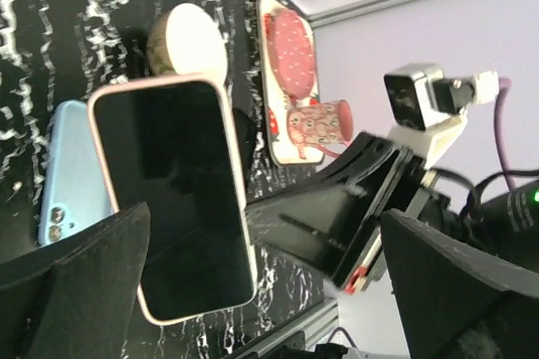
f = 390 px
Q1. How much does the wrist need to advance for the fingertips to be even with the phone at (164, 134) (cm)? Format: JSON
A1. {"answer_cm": 6.9}

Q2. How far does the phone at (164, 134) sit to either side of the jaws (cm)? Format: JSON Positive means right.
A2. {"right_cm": -5.7}

